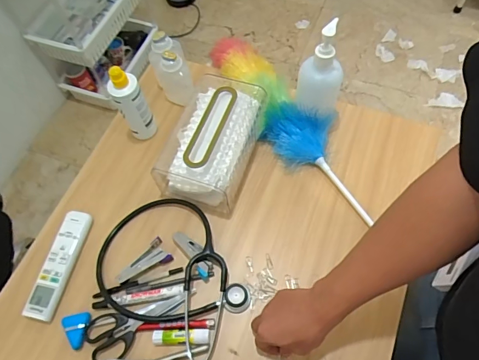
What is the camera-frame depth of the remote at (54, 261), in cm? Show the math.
Edge pixels: (82, 212), (35, 319)
True size across the line of sight ≈ 19.2 cm
Size in pixels = √((82 − 35)² + (319 − 212)²) = 117 px
Focal length ≈ 390 px
Distance from the camera = focal length × true size / size in pixels = 390 × 19.2 / 117 = 64.0 cm
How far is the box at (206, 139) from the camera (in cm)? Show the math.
Edge pixels: (233, 79), (188, 200)
True size across the line of sight ≈ 22.5 cm
Size in pixels = √((233 − 188)² + (200 − 79)²) = 129 px
Distance from the camera = focal length × true size / size in pixels = 390 × 22.5 / 129 = 68.0 cm
